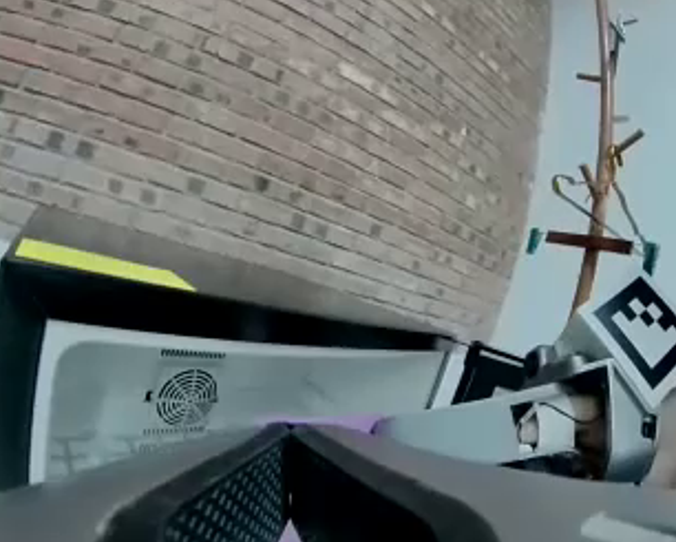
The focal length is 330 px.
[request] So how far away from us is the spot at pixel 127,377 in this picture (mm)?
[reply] 323 millimeters
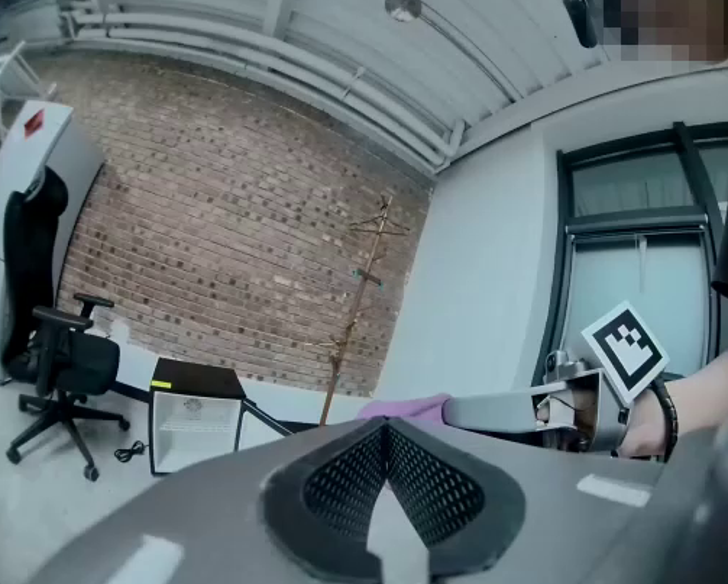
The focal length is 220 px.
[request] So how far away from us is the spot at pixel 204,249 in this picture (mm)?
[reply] 1289 millimeters
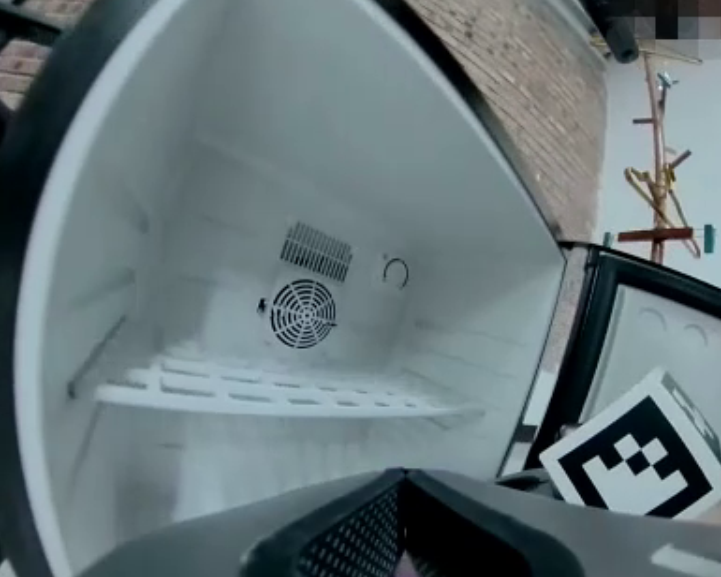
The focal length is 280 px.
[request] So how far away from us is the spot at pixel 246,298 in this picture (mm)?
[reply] 301 millimeters
